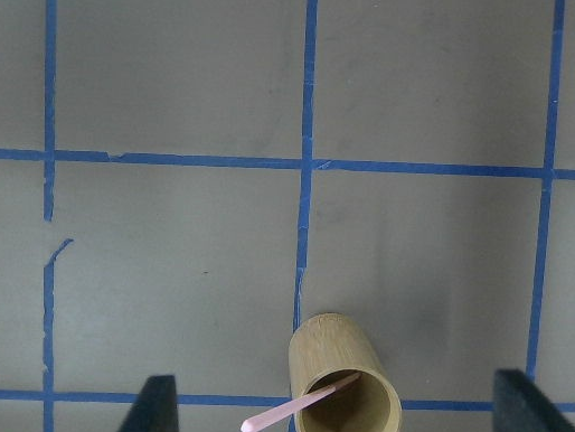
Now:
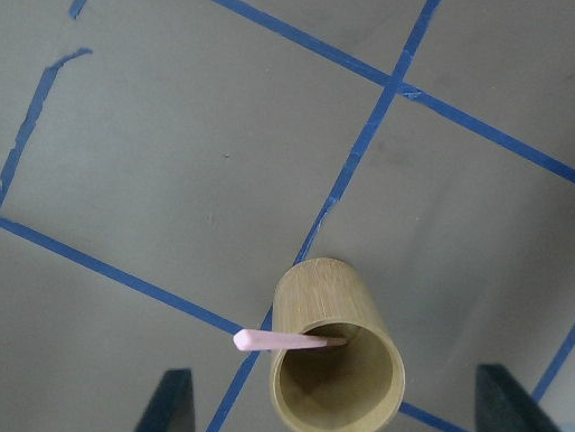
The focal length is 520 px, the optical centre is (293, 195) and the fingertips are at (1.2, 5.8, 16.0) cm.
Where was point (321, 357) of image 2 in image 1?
[342, 396]
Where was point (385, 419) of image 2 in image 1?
out of view
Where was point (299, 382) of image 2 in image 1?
[330, 424]
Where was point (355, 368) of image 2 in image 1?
[369, 395]
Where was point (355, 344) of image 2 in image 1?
[362, 376]
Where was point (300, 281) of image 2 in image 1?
[299, 346]
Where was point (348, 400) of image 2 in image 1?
[369, 424]
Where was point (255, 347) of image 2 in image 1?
[260, 427]
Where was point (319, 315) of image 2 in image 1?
[313, 373]
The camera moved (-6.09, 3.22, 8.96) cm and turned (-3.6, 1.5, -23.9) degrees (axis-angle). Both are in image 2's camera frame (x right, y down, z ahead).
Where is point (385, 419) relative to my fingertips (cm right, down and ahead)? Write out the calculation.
Match in image 1: out of view, so can't triangulate
Depth by eye ≈ 31.4 cm
Right of the camera = (x - centre x) * depth / focal length = (385 - 293) * 31.4 / 520 = 5.6 cm
Down from the camera = (y - centre y) * depth / focal length = (419 - 195) * 31.4 / 520 = 13.5 cm
From the fingertips = (right, down, depth) - fingertips = (5.6, 13.5, 31.4) - (1.2, 5.8, 16.0) = (4.4, 7.7, 15.4) cm
If I closed now, would that point be between the fingertips? no
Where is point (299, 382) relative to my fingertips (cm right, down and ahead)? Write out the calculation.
Match in image 1: (330, 424)
Lens distortion: small
Without the rotation = (330, 424) rotated by (3.6, -1.5, 23.9) degrees = (229, 380)
Parallax in x = 229 - 299 = -70 px
Pixels from centre = 229 - 293 = -64 px
Depth = (focal length * move right - pixels from centre * move ahead) / parallax = (520 * (-6.09) - (-64) * 8.96) / (-70) = (-3166.8 - (-573.44)) / (-70) = -2593.36 / (-70) = 37.0 cm
Right of the camera = (x - centre x) * depth / focal length = (299 - 293) * 37.0 / 520 = 0.4 cm
Down from the camera = (y - centre y) * depth / focal length = (382 - 195) * 37.0 / 520 = 13.3 cm
From the fingertips = (right, down, depth) - fingertips = (0.4, 13.3, 37.0) - (1.2, 5.8, 16.0) = (-0.8, 7.5, 21.0) cm
If I closed now, would that point be between the fingertips? no
